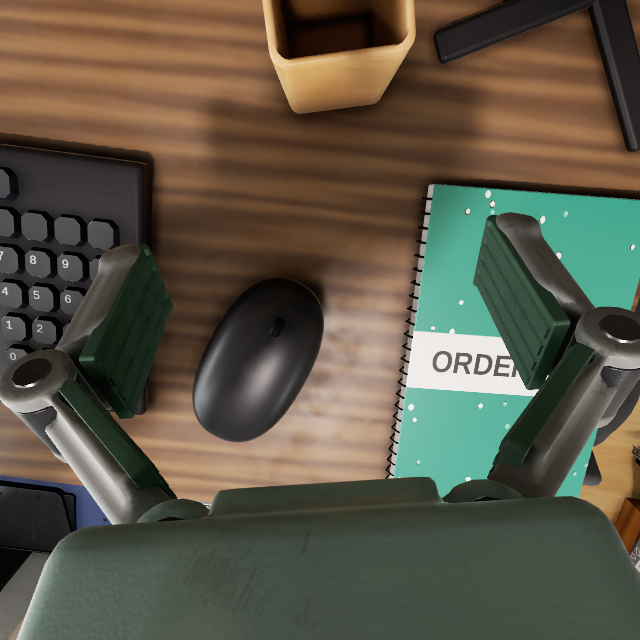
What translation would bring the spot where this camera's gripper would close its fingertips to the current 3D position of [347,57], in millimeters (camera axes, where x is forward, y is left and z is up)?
(16, -10, 72)

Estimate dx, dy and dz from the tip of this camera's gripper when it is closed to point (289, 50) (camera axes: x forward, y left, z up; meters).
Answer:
(0.094, 0.015, 0.122)

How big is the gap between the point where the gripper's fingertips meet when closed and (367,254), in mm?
134

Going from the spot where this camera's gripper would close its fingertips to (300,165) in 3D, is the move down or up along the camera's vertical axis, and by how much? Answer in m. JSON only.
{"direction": "up", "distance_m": 0.070}

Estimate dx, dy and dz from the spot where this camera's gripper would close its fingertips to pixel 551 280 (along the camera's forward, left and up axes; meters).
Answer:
(-0.033, -0.054, -0.009)

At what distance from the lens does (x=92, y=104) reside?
243mm

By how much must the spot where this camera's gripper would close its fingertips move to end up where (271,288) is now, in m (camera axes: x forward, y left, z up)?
(0.107, 0.026, -0.001)

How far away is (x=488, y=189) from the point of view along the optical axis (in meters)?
0.241

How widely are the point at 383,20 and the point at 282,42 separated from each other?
0.150ft

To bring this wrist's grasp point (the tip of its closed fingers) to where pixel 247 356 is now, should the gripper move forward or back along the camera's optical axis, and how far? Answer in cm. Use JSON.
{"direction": "forward", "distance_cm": 11.0}

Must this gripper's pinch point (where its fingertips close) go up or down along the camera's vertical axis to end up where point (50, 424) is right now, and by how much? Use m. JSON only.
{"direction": "down", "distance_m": 0.040}

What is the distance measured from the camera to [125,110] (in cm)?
24.3

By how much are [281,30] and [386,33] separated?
0.146 ft

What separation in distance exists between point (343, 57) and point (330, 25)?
99 mm

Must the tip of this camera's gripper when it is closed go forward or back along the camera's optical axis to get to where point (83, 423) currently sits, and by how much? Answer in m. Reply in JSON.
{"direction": "back", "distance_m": 0.050}

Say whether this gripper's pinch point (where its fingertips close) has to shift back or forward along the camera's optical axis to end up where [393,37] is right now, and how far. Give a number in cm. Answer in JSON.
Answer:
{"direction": "forward", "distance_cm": 3.8}

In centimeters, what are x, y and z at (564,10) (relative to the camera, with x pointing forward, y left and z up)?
(22.2, -12.2, 15.5)

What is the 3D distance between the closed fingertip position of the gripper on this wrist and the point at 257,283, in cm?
11.8

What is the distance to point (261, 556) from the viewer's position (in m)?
0.052

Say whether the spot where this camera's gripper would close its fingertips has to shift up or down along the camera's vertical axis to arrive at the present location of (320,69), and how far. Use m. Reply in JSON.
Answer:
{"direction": "up", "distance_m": 0.072}
